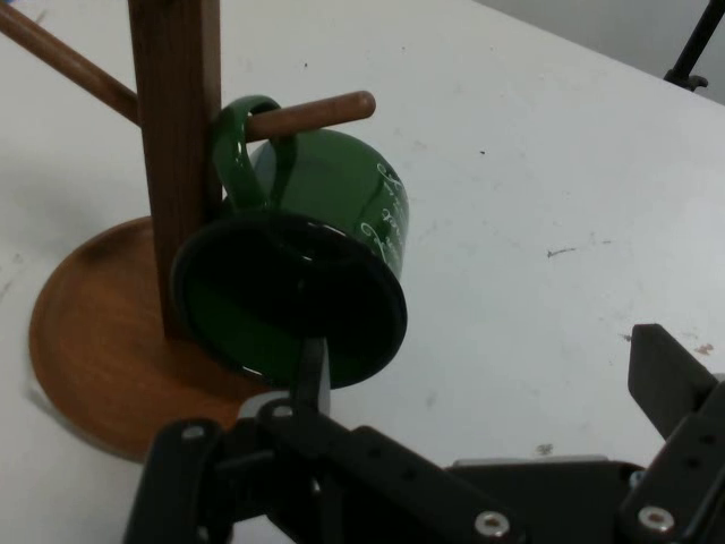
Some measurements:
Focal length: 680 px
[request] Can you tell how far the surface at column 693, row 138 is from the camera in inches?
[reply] It's 21.5 in away.
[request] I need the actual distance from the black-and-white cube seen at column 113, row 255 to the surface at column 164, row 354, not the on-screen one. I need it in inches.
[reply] No black-and-white cube in view, so I can't say.
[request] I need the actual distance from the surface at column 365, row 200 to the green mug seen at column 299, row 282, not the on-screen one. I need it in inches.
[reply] 2.9 in or so.
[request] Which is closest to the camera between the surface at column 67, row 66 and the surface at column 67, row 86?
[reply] The surface at column 67, row 66 sits closer.
